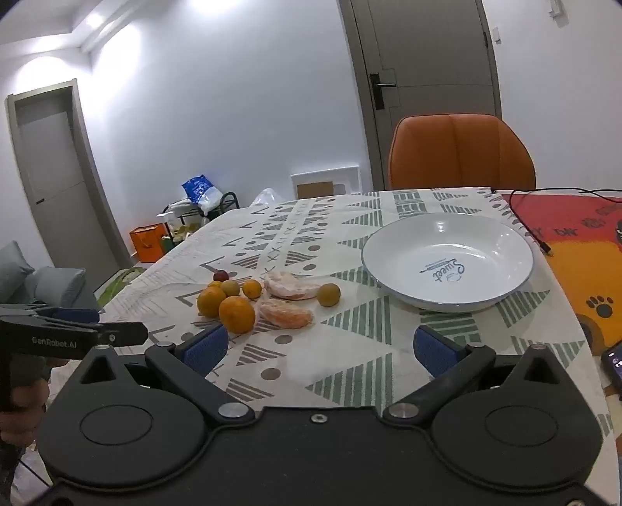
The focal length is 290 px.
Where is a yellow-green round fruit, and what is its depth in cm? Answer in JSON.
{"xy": [329, 294], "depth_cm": 32.3}
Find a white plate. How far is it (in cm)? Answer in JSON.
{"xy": [443, 262], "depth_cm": 34.9}
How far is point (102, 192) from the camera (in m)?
2.16
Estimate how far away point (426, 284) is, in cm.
31.8
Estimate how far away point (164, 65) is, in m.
1.66
